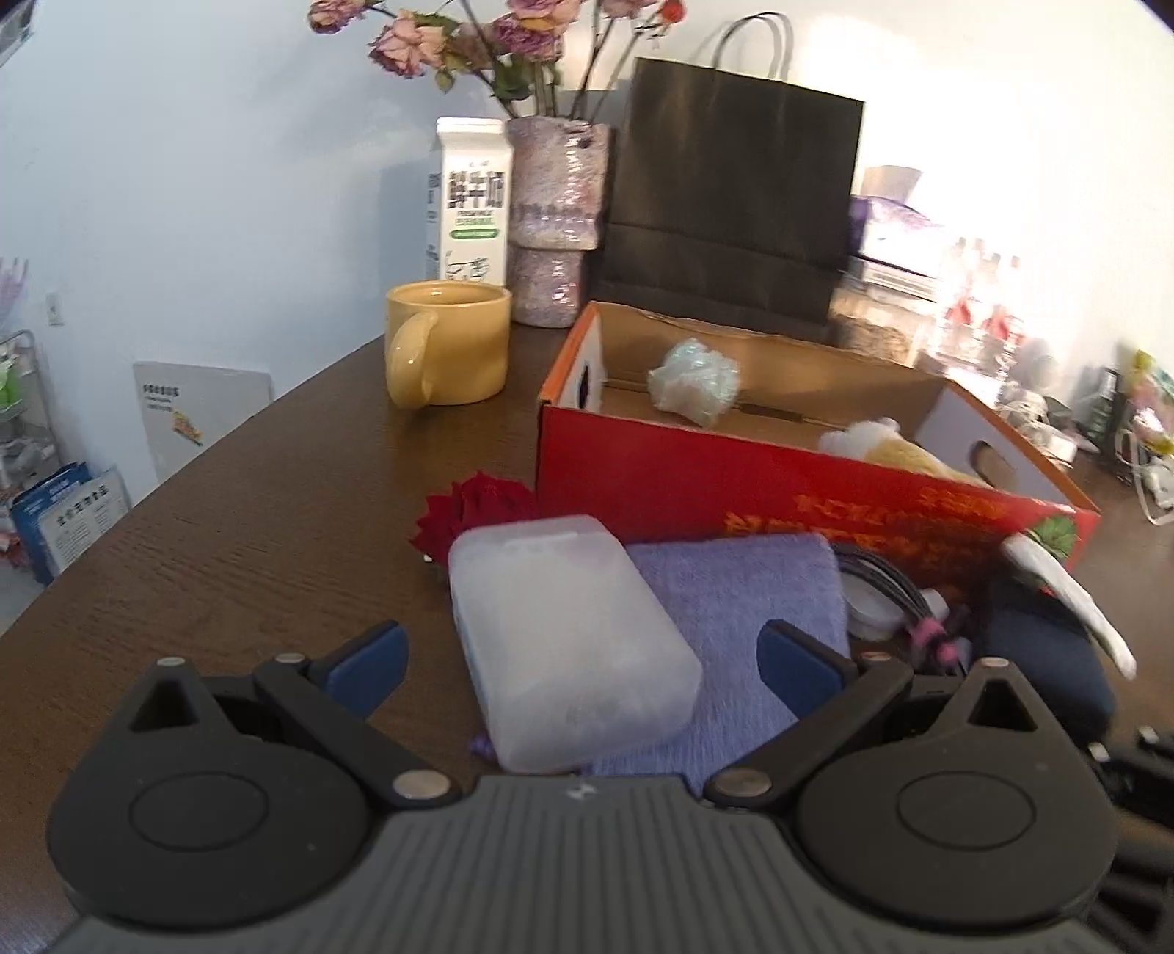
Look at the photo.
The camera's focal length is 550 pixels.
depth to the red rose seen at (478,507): 22.9 cm
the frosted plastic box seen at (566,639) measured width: 6.3 cm
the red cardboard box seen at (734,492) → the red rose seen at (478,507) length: 11.2 cm
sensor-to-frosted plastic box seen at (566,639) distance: 15.8 cm
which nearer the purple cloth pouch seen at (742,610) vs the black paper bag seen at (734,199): the purple cloth pouch
